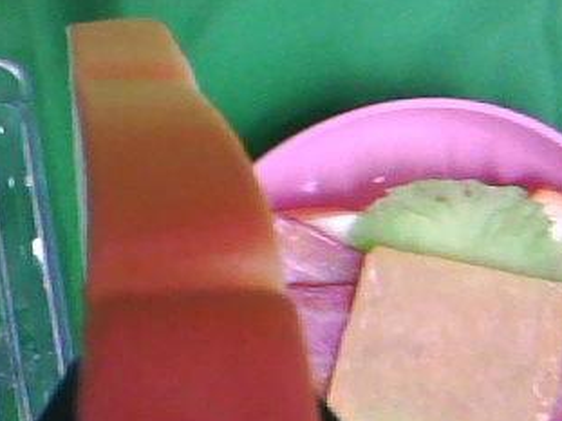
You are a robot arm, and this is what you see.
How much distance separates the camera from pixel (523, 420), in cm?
35.3 cm
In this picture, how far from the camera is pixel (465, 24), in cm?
36.7 cm
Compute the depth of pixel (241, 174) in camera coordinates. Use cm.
9.1 cm
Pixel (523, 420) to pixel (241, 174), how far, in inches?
11.4 in
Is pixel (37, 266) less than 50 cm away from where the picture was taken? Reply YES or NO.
YES
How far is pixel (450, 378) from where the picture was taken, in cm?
34.7 cm
